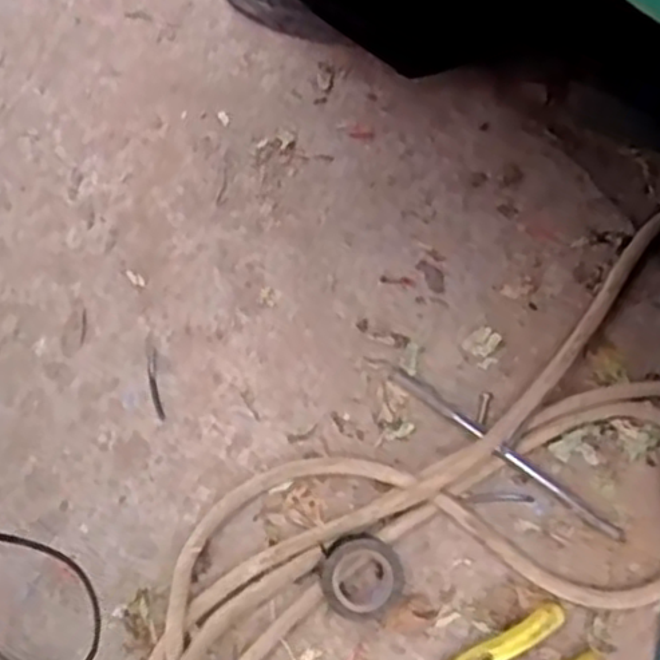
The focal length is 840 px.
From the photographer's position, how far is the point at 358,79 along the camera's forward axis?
2.146ft

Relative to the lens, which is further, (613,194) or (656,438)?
(613,194)

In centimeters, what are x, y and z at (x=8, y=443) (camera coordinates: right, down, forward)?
(-21.8, 7.7, 56.4)

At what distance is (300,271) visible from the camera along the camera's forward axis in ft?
2.011

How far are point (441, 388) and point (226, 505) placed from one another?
0.552ft

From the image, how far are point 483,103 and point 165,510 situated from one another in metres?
0.384

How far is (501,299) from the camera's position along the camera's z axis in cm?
61.3

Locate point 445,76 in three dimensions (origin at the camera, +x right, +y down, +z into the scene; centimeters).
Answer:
(8.8, -19.5, 65.3)

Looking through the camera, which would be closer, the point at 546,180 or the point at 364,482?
the point at 364,482

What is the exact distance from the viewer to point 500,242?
62.5cm

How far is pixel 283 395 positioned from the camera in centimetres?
58.5

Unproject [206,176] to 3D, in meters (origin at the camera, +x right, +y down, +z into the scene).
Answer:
(-0.092, -0.115, 0.627)

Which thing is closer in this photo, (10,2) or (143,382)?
(143,382)

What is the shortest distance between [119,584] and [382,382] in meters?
0.223

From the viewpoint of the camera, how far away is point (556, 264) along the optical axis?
620 mm

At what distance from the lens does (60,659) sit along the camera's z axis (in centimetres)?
53.4

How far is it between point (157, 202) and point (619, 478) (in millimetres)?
382

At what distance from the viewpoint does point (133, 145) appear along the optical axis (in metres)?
0.632

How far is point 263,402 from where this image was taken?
58.3 centimetres

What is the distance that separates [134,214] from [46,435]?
0.565 feet

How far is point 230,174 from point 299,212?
0.193ft
